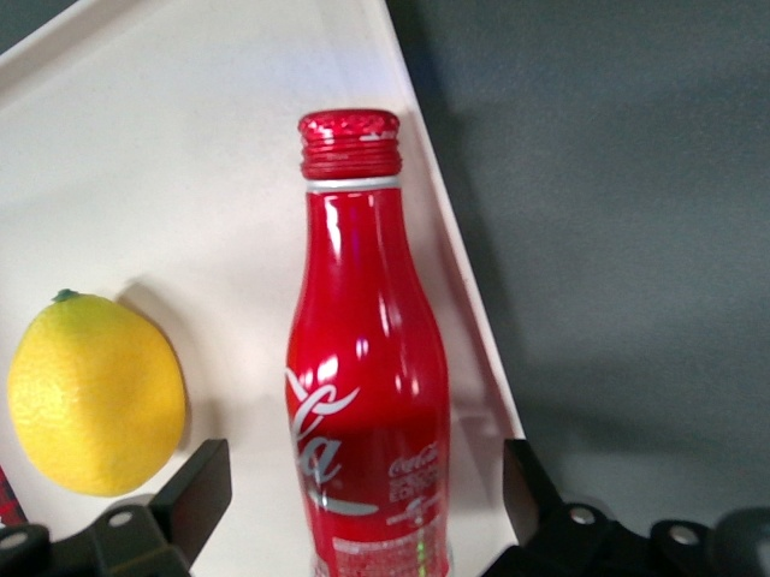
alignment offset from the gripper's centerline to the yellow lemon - Left 9.5 centimeters / up 1.4 centimeters
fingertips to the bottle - 4.4 centimeters
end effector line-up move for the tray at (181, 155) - Left 7.3 centimeters / up 10.2 centimeters
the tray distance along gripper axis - 4.0 centimeters
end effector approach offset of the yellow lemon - 1.1 centimeters
